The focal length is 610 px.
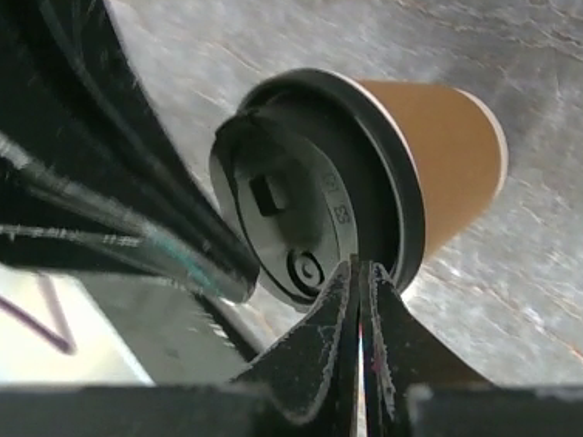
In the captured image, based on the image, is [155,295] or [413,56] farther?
[155,295]

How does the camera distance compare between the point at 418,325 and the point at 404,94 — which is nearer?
the point at 418,325

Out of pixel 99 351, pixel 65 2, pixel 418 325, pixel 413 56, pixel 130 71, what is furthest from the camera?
pixel 99 351

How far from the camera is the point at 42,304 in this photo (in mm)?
659

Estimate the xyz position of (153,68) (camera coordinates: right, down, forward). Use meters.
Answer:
(-0.092, -0.102, 0.421)

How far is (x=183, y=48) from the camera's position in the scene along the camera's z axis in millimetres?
394

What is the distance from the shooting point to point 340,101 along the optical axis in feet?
0.61

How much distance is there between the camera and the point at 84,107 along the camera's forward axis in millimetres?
163

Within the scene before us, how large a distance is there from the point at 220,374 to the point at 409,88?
30.3cm

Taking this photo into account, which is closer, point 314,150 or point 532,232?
point 314,150

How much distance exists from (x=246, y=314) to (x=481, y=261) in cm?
18.9

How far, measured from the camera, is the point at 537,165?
0.805 ft

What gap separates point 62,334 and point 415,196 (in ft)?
1.79

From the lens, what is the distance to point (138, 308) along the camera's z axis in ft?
1.70

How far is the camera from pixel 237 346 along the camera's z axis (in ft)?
1.44

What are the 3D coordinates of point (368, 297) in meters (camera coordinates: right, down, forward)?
(0.015, 0.015, 0.117)

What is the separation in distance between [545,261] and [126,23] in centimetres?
32.5

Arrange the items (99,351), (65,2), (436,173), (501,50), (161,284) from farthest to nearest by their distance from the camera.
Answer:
(99,351) → (161,284) → (501,50) → (436,173) → (65,2)

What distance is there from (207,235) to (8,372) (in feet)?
2.33

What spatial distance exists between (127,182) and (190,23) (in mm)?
244

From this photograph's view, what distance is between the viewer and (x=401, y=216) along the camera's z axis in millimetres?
181

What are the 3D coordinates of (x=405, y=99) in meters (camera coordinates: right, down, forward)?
(0.040, -0.041, 0.205)

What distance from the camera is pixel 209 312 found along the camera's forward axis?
452 millimetres
